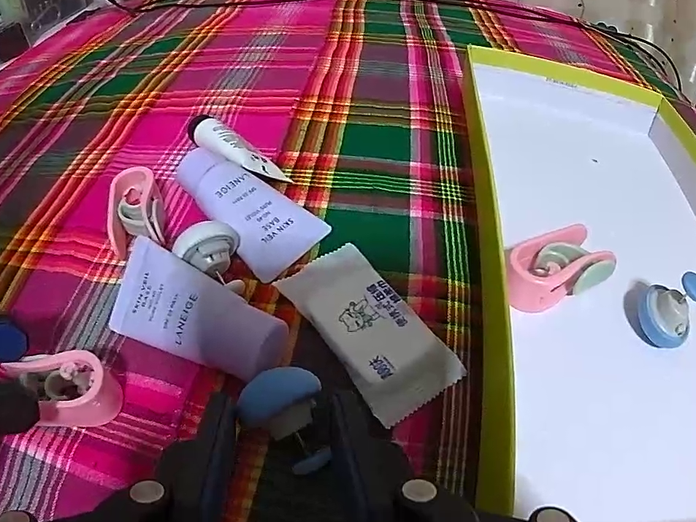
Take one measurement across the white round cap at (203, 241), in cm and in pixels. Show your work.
Real size ~ 2.0 cm
Edge pixels: (184, 231), (231, 257)
Apparent size = sqrt((231 - 184)**2 + (257 - 231)**2) = 54 px
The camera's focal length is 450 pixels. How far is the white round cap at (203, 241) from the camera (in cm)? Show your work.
Depth = focal length * real size / apparent size = 450 * 2.0 / 54 = 16.7 cm
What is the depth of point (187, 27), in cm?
38.8
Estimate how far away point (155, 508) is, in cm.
7.4
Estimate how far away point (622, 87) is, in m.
0.21
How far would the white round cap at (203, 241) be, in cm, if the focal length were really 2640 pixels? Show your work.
Depth = focal length * real size / apparent size = 2640 * 2.0 / 54 = 97.8 cm
